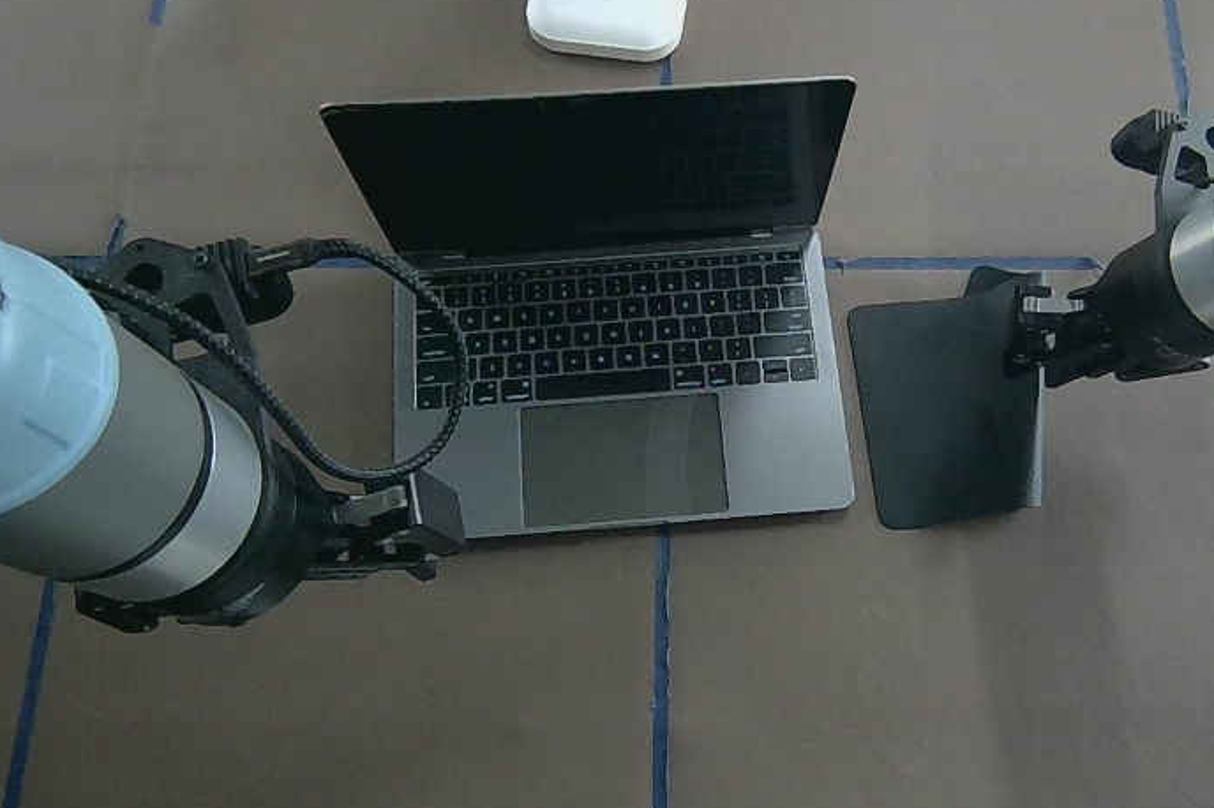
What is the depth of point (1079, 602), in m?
0.82
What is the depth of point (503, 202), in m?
0.90
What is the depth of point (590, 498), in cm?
82.5
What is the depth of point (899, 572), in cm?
82.0
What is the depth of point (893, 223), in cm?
90.9
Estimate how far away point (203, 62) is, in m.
0.95
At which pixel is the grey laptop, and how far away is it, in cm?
(657, 267), 88.9 cm
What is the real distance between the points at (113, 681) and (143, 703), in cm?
2.5
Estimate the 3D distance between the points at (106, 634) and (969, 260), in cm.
64.1
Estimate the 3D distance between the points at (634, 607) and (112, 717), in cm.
33.7
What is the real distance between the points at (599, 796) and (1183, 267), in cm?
46.0
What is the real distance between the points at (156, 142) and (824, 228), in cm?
50.7
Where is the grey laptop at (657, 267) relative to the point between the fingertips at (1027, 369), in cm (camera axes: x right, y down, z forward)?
-25.0, -7.6, 6.4
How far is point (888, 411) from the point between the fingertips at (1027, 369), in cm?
9.8
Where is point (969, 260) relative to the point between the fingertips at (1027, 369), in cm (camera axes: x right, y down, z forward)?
-2.3, -8.2, 7.3
